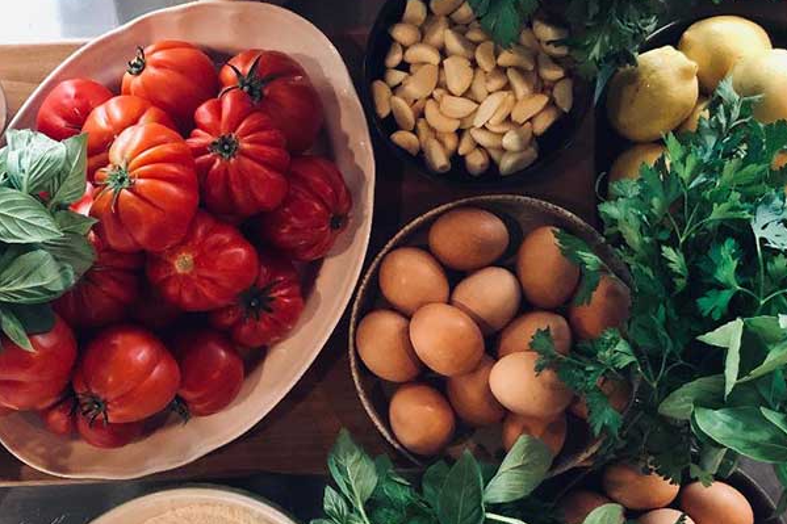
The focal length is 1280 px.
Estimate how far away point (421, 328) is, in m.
0.887
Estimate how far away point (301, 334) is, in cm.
93.4
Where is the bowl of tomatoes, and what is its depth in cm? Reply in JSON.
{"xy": [188, 238], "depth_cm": 85.7}
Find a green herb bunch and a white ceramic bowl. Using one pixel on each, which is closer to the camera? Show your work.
Green herb bunch: pixel (745, 322), depth ≈ 73.1 cm
White ceramic bowl: pixel (331, 277), depth ≈ 93.4 cm
Depths: 73.1 < 93.4
Closer: green herb bunch
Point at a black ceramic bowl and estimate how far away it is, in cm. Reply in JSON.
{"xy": [782, 38], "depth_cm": 94.4}
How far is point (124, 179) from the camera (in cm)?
81.9
